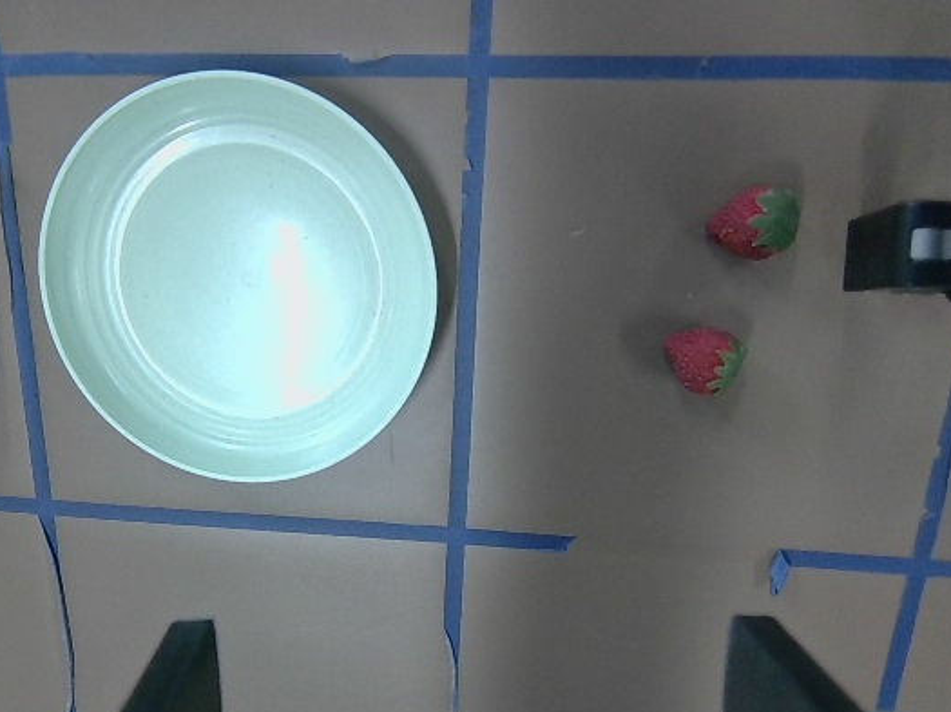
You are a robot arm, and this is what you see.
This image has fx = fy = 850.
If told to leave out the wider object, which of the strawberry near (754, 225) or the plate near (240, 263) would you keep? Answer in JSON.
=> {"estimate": "the strawberry"}
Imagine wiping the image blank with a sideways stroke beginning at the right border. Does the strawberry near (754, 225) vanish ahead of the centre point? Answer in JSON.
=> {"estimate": "yes"}
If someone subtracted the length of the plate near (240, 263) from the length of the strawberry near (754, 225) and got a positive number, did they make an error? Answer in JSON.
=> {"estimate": "yes"}
